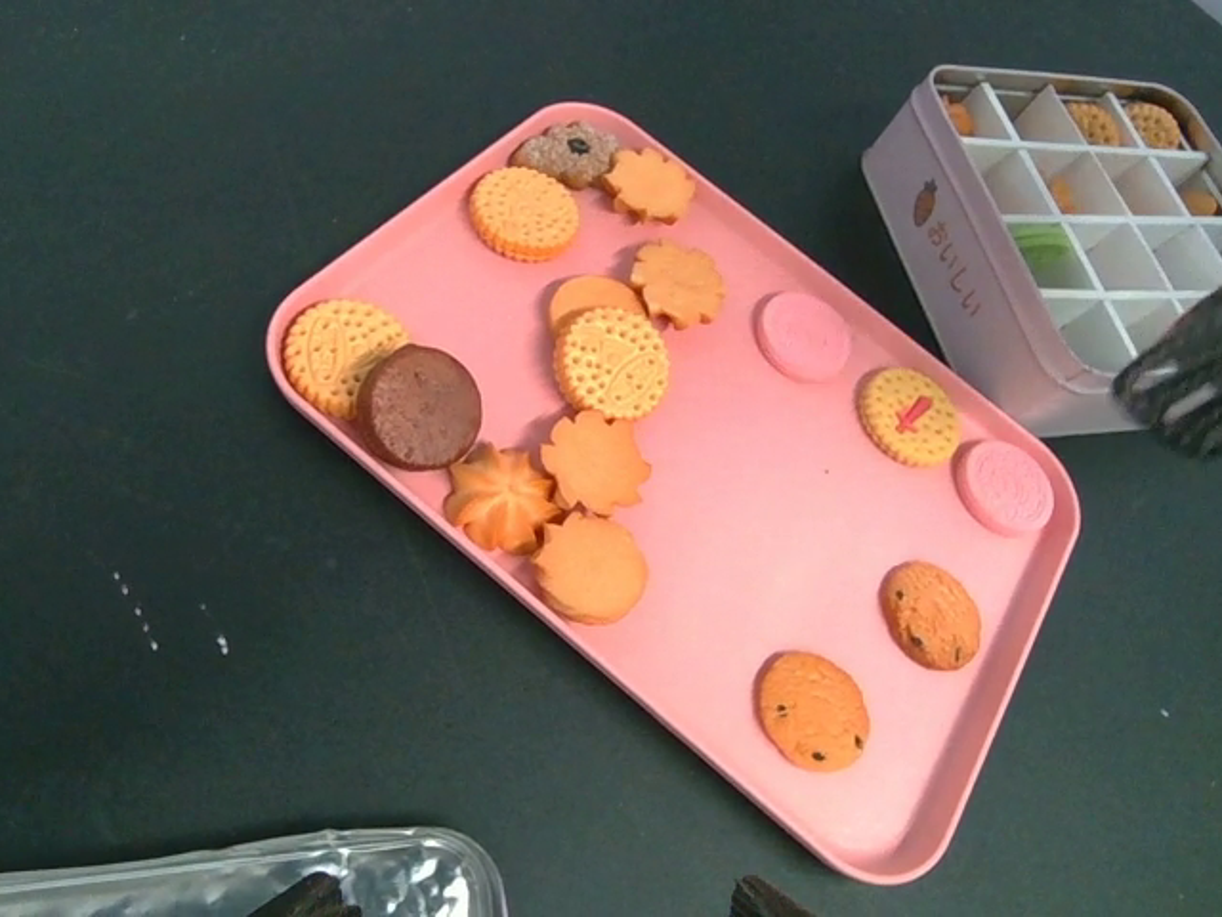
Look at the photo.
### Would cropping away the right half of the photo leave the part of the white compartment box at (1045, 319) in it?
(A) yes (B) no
B

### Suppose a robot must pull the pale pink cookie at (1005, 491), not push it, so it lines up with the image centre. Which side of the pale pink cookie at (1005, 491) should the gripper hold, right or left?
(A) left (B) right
A

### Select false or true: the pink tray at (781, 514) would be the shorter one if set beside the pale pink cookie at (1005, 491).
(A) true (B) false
B

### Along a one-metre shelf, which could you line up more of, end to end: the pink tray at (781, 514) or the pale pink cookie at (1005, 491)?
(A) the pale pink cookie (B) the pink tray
A

